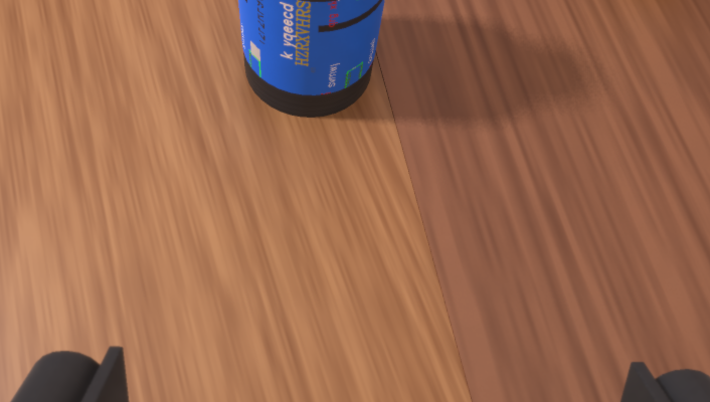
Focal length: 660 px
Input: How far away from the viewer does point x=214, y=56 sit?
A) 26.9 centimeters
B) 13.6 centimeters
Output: A) 26.9 centimeters
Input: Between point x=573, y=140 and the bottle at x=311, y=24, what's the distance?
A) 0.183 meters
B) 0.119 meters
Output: B) 0.119 meters
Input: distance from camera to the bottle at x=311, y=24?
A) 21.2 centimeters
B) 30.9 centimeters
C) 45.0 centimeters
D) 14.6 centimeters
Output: A) 21.2 centimeters
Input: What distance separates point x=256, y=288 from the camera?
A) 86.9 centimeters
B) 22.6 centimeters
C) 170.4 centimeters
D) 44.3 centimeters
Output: B) 22.6 centimeters
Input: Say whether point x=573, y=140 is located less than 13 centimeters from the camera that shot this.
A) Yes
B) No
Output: B) No
